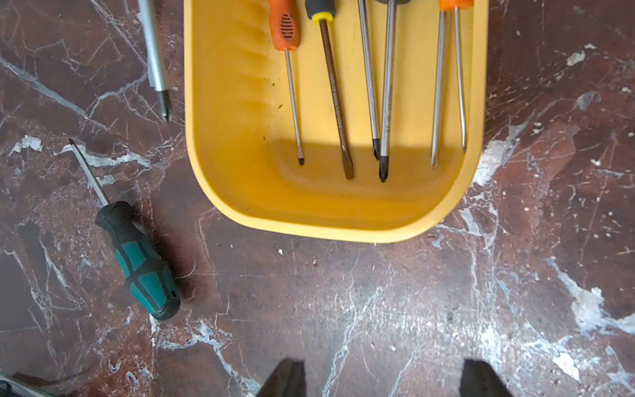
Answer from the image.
Q: How far into the scene is the spot at pixel (40, 329), counting from the camera?
A: around 17.5 in
Q: Any idea how far the spot at pixel (130, 87) is from the spot at pixel (40, 329)?
A: around 10.2 in
Q: How far into the scene is the spot at pixel (617, 225), counting from the camera?
A: around 6.9 in
Q: Could you estimate how far the spot at pixel (77, 277) is from the camera?
A: around 16.0 in
Q: Is it the spot at pixel (381, 79) or the spot at pixel (130, 87) that's farther from the camera?
A: the spot at pixel (130, 87)
